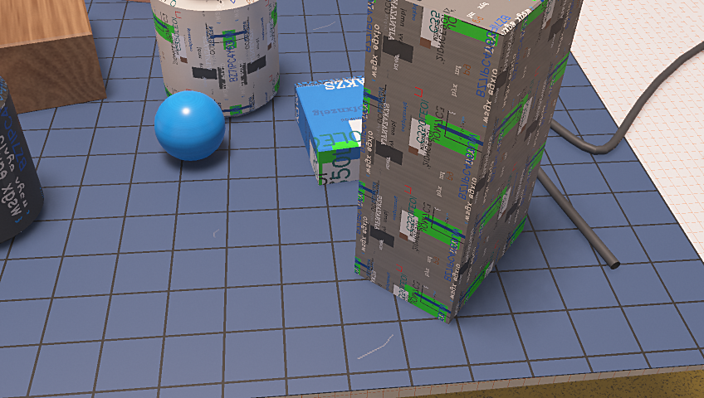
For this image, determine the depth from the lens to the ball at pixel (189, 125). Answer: Roughly 0.429 m from the viewpoint.
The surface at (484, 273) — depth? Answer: About 0.386 m from the camera.
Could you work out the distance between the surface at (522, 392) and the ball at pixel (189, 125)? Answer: Approximately 0.895 m.
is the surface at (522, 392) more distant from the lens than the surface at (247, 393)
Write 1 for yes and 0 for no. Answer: 1
